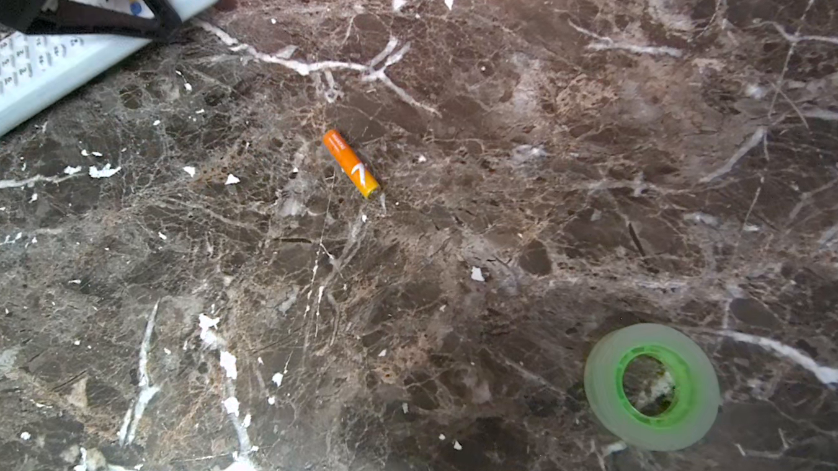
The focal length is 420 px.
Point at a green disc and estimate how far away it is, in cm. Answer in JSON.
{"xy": [665, 432], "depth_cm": 18.1}
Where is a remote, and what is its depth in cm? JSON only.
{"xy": [23, 72], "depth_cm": 25.4}
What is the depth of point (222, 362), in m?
0.22
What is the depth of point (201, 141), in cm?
25.4
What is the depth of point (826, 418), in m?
0.18
